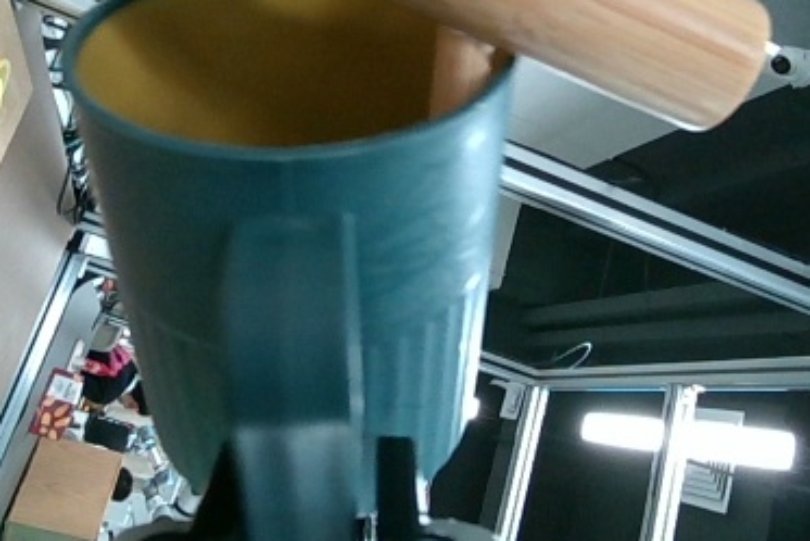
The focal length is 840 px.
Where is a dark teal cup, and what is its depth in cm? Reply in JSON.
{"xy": [296, 222], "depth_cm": 11.6}
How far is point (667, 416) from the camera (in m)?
1.409
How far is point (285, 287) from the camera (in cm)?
10.8
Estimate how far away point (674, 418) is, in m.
1.400
